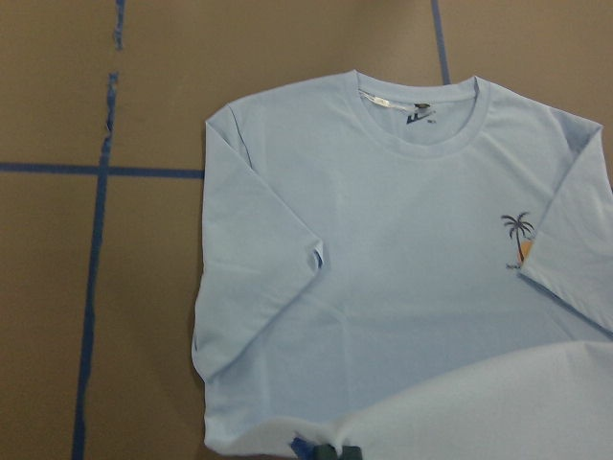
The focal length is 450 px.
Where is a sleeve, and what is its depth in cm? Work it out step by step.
Location: (262, 254)
Edge pixels: (203, 242), (321, 250)
Span in the image = √((321 - 203)² + (250 - 242)²) = 118 px
Real span ≈ 12.3 cm
Depth = focal length · real span / span in the image = 450 · 12.3 / 118 = 46.9 cm
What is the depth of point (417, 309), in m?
0.475
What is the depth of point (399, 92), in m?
0.545
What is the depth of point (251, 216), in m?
0.469
